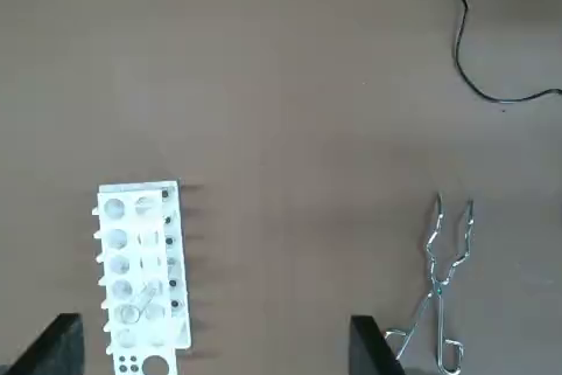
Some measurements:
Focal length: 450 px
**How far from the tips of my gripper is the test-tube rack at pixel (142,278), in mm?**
358 millimetres

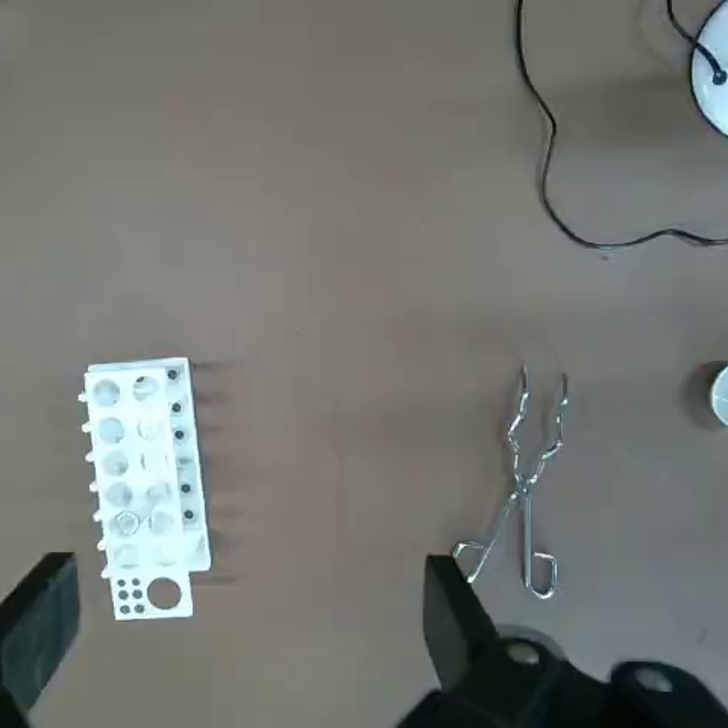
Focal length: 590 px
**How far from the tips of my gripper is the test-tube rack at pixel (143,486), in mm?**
370 millimetres

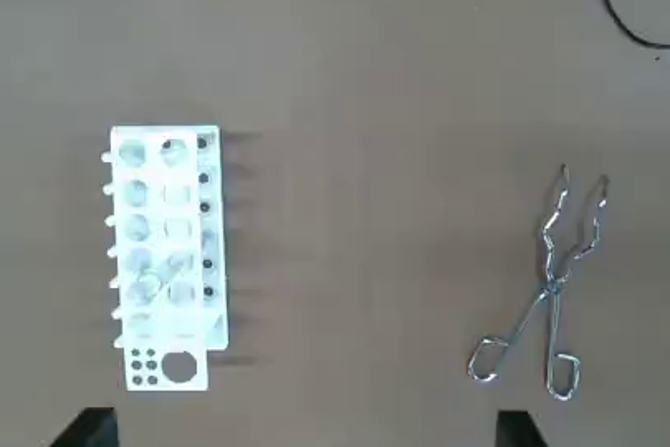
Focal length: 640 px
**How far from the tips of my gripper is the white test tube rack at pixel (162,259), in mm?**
401 millimetres

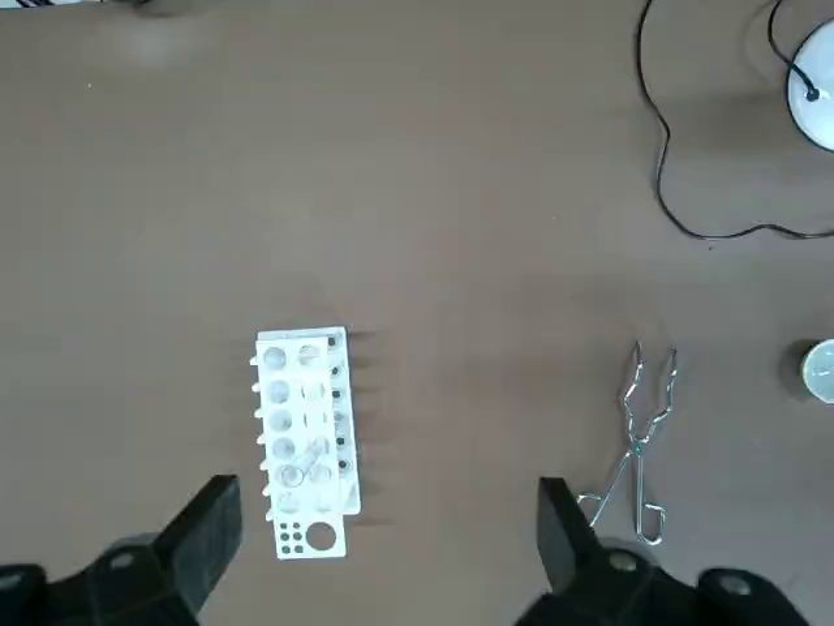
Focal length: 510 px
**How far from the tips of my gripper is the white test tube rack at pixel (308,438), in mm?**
358 millimetres

